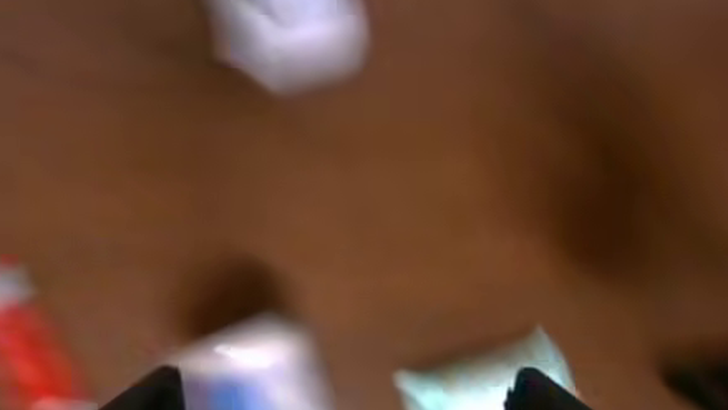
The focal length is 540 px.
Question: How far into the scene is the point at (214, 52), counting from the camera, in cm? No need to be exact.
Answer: 43 cm

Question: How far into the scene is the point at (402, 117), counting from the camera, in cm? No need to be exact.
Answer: 47 cm

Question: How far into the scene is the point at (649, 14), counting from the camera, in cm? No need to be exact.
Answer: 59 cm

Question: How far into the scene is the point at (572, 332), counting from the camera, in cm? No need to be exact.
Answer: 47 cm

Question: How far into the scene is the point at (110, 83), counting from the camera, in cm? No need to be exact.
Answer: 40 cm

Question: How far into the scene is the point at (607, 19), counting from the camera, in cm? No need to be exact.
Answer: 57 cm

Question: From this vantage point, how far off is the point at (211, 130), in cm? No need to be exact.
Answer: 42 cm

